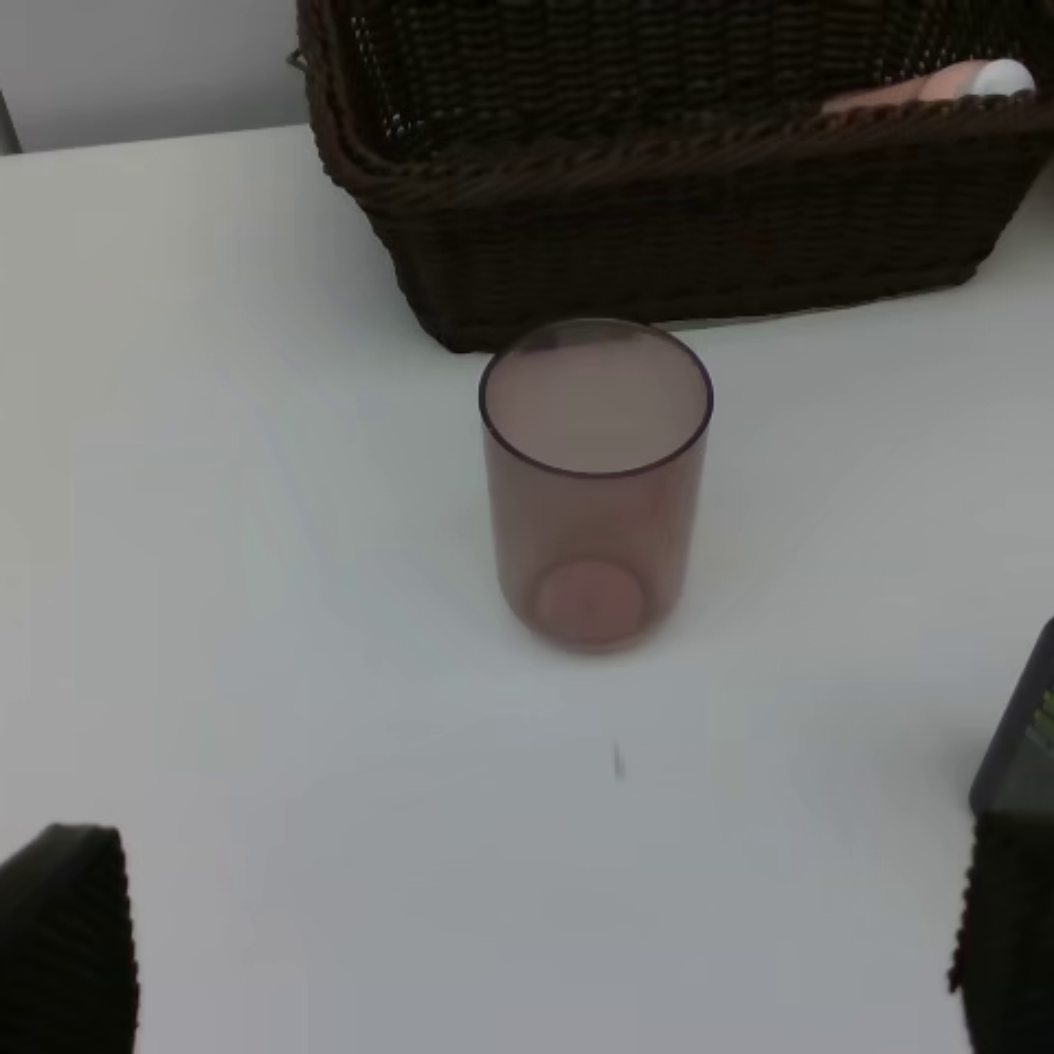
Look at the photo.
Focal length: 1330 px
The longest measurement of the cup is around 11.0 centimetres.
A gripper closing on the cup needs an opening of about 6.3 centimetres.
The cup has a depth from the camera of 42.8 centimetres.
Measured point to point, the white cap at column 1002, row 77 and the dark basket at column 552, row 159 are 18.4 centimetres apart.
